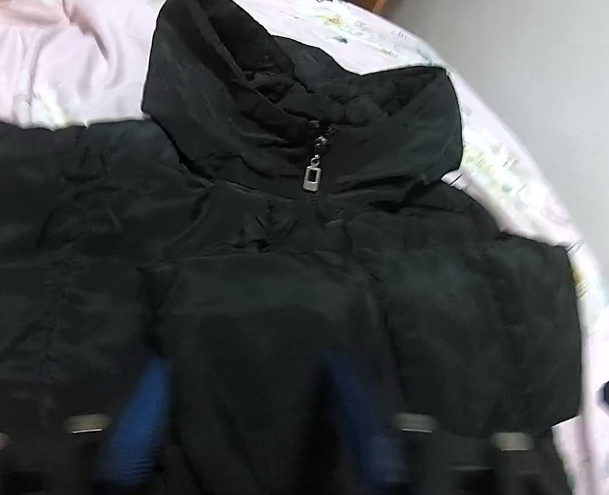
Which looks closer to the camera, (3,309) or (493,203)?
(3,309)

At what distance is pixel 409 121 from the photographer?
11.85 inches

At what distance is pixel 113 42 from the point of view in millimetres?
332

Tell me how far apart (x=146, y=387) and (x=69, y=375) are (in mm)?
55

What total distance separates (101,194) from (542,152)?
163.5 cm

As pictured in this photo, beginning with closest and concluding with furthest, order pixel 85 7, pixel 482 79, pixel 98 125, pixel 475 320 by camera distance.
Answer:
pixel 475 320 → pixel 98 125 → pixel 85 7 → pixel 482 79

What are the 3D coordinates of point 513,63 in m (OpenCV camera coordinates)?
(1.055, -0.880, 1.317)

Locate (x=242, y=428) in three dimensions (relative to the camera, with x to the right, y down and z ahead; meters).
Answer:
(-0.020, 0.061, 0.106)

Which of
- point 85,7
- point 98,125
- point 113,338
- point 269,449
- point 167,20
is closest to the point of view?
point 269,449

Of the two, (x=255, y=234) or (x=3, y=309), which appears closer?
(x=3, y=309)

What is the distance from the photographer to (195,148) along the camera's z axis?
23.9cm

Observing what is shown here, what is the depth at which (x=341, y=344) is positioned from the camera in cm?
13.6

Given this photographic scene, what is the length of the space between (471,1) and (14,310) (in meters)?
2.23

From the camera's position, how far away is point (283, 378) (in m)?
0.12

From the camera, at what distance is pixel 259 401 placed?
0.370 ft

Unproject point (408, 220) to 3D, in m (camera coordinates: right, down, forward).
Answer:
(0.084, -0.021, 0.276)

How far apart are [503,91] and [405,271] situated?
1736 mm

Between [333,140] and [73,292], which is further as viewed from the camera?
[333,140]

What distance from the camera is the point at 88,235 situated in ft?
0.48

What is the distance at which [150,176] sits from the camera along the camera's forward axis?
0.18 meters

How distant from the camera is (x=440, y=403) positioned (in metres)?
0.15

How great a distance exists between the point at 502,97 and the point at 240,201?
1743 millimetres

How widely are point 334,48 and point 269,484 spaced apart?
669 mm
